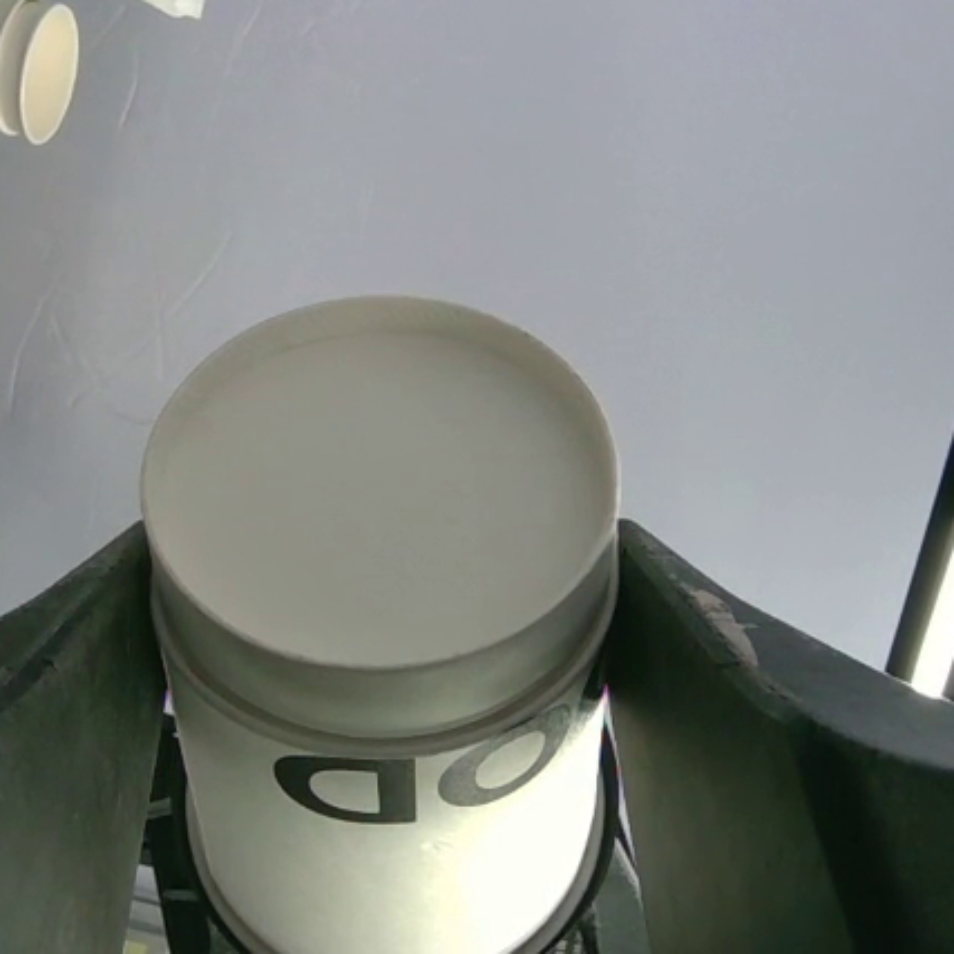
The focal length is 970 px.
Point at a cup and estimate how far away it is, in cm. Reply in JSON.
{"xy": [378, 485], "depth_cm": 12.3}
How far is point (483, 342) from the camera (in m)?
0.137
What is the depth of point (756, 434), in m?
0.846
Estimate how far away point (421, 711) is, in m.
0.112
